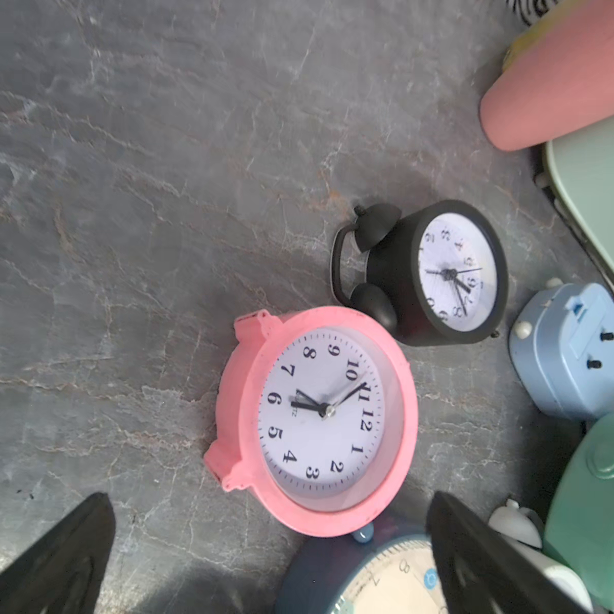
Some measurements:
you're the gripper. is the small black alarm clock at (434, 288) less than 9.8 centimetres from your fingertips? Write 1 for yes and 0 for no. 0
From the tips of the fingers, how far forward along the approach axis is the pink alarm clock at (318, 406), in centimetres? 8.2 centimetres.
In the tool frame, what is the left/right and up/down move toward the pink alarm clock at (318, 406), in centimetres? Right by 2.5 centimetres, then down by 3.9 centimetres.
